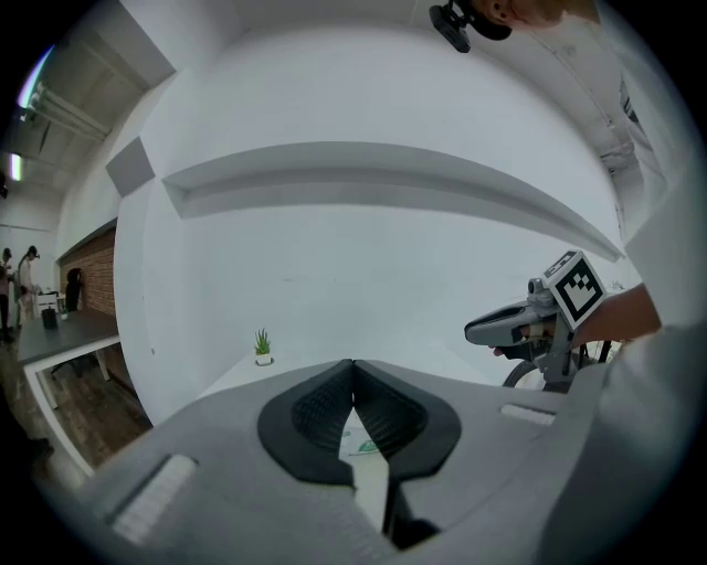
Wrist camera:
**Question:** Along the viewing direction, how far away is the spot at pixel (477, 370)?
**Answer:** about 26.6 inches

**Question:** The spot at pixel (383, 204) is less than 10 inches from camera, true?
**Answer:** no

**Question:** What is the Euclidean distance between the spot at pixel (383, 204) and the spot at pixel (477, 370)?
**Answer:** about 36.4 inches

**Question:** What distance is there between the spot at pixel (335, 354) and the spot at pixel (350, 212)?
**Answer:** about 22.0 inches

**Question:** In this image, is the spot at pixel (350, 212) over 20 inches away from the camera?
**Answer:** yes

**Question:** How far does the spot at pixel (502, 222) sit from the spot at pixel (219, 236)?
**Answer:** about 52.3 inches

